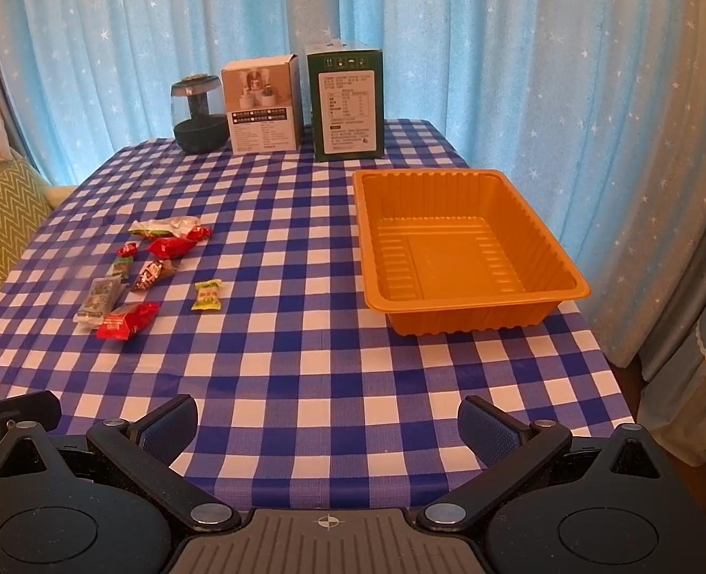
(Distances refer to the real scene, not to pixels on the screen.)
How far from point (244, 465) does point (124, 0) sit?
49.17 inches

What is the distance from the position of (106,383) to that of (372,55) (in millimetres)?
609

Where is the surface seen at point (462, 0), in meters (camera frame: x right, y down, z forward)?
(0.274, -0.688, 0.757)

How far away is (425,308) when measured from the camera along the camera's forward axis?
32.4 cm

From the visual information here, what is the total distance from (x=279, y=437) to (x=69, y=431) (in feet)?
0.684

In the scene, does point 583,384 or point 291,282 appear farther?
point 291,282

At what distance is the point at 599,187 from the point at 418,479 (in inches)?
40.37

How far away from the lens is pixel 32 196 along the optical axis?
107.0cm

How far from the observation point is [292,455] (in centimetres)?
28.8

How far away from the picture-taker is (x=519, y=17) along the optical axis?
0.711 metres

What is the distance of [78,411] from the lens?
308mm

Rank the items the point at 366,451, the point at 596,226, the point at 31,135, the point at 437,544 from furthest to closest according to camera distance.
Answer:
the point at 31,135 → the point at 596,226 → the point at 366,451 → the point at 437,544

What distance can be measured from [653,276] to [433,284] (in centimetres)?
102.2

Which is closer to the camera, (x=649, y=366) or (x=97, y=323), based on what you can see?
(x=97, y=323)

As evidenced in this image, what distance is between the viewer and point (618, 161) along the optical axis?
2.933 feet

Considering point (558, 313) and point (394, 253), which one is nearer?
point (558, 313)

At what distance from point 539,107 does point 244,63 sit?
0.689 metres

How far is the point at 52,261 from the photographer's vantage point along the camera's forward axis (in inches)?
19.58

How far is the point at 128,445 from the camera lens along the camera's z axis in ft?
0.234

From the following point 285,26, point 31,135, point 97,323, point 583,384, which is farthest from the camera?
point 31,135

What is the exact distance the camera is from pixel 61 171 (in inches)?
49.89

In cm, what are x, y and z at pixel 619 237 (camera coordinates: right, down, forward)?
(84.4, -16.3, 105.2)

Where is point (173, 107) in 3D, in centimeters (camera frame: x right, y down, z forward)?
(-37.8, -38.9, 73.3)
